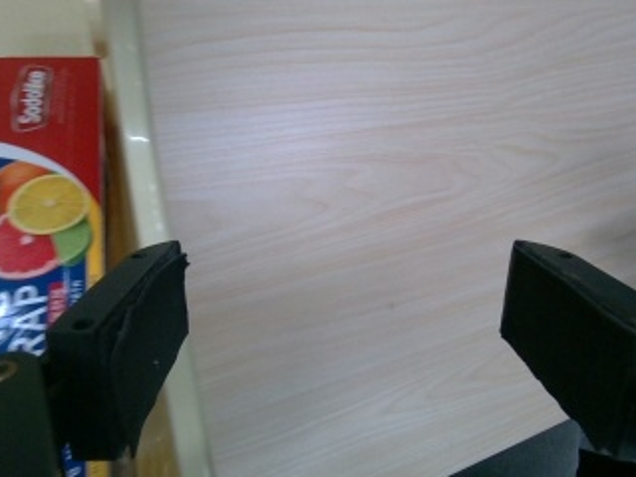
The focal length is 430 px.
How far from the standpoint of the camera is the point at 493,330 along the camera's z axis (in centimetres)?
37.7

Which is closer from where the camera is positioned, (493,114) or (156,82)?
(156,82)

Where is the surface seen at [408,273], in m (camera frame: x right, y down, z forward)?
(0.072, 0.028, 0.348)

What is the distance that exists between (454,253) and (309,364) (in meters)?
0.152

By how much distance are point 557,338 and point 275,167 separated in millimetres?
251

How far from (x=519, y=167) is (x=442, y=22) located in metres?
0.143

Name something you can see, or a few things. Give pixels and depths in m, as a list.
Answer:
- cling-wrap box (20, 213): 0.163 m

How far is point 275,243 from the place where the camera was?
311mm

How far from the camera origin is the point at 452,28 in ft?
1.213

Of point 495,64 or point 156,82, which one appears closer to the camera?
point 156,82

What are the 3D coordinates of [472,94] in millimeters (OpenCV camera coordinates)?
(132, -124, 375)

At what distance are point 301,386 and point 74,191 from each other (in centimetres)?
21.0

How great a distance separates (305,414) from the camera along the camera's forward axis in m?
0.314

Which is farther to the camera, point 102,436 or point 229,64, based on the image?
point 229,64

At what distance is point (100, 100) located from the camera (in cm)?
19.7

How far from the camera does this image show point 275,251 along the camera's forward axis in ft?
1.018

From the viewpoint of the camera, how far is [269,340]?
1.008 ft

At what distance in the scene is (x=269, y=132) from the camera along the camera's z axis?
31.1 cm
